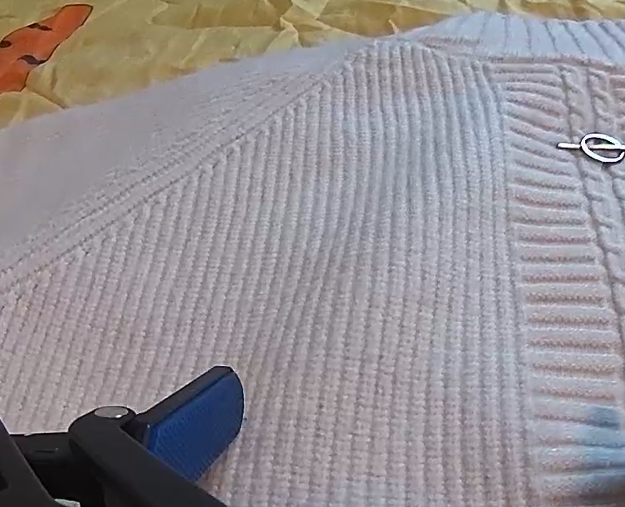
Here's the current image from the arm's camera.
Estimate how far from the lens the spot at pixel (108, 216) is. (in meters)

0.223 m.

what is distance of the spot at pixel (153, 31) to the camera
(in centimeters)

36.7 cm.

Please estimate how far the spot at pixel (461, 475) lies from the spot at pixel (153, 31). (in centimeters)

32.6 cm.

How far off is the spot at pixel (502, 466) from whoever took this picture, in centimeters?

14.4 cm.

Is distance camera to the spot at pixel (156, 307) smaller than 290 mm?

Yes.

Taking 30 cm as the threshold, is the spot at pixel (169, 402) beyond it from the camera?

No.

